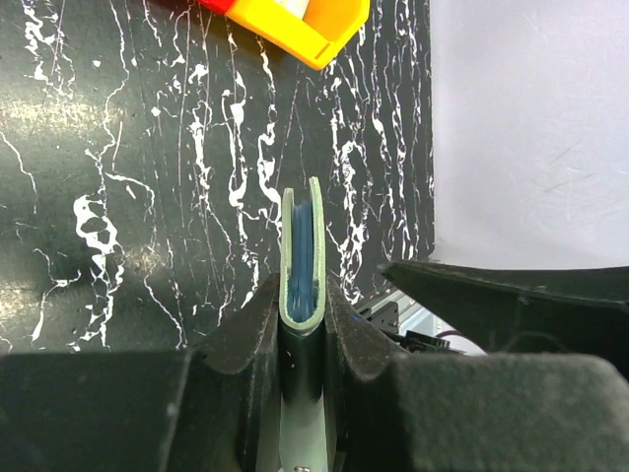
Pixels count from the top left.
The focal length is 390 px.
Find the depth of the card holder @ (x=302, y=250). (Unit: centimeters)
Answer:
12.1 centimeters
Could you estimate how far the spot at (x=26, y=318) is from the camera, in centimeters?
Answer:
23.8 centimeters
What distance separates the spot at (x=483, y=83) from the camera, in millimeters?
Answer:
623 millimeters
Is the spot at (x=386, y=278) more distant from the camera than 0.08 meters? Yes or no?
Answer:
yes
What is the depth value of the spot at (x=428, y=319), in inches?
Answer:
28.9 inches
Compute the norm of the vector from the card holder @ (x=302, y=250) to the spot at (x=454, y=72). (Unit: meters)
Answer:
0.640 meters
